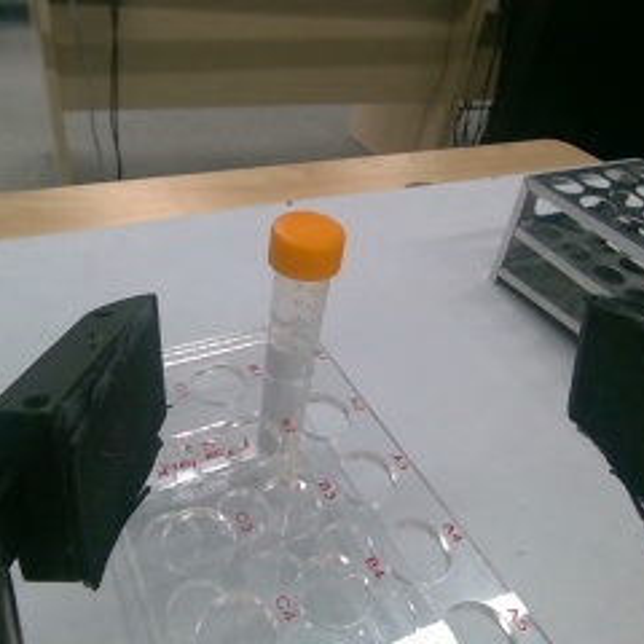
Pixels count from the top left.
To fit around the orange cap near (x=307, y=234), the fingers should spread 0.020 m.
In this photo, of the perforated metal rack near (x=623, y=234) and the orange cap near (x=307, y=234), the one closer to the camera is the orange cap.
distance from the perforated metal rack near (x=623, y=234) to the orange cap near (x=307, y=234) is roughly 0.207 m
